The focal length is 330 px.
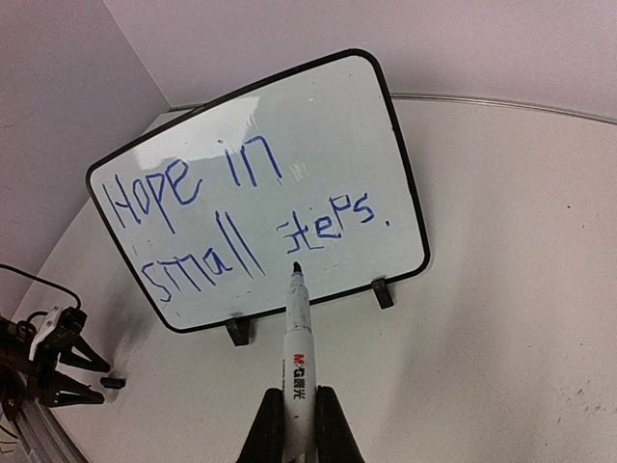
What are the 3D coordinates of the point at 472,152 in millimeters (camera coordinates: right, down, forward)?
(232, -107, 399)

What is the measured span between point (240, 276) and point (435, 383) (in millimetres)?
210

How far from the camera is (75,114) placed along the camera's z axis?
0.66m

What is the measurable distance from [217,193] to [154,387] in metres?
0.26

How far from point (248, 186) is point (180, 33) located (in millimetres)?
606

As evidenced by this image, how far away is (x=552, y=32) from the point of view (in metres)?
0.33

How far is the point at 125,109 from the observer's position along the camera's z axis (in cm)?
78.2

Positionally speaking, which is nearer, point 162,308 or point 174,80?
point 162,308

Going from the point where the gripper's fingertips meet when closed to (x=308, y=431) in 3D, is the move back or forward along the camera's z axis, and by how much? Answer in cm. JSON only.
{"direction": "back", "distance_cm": 1.8}

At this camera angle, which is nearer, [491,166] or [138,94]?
[491,166]

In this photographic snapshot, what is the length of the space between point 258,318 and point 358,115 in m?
0.24

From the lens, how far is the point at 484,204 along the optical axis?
1.148ft

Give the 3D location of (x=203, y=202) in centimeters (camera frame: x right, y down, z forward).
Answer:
(-8.7, -2.7, 28.8)

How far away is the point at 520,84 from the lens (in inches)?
16.93

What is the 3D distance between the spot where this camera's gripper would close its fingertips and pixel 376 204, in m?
0.21

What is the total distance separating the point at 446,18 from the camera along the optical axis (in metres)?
0.41

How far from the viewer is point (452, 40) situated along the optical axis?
43.0 centimetres

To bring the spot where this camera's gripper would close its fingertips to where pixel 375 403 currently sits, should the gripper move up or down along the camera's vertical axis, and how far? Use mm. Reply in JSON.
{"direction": "down", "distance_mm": 104}

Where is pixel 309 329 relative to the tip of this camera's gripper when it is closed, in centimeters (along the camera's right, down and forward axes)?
(0.1, -1.9, 1.4)

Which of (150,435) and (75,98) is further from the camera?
(75,98)

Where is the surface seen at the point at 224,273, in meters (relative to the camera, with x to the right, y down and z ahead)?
(-0.075, 0.040, 0.318)

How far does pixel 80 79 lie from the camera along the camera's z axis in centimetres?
64.3

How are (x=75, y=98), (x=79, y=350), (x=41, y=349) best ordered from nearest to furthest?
1. (x=41, y=349)
2. (x=79, y=350)
3. (x=75, y=98)

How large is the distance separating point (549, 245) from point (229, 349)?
37.2 cm

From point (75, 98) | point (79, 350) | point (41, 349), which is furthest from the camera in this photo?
point (75, 98)

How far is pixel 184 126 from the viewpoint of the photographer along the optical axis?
0.852 ft

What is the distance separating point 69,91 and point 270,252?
72.6 cm
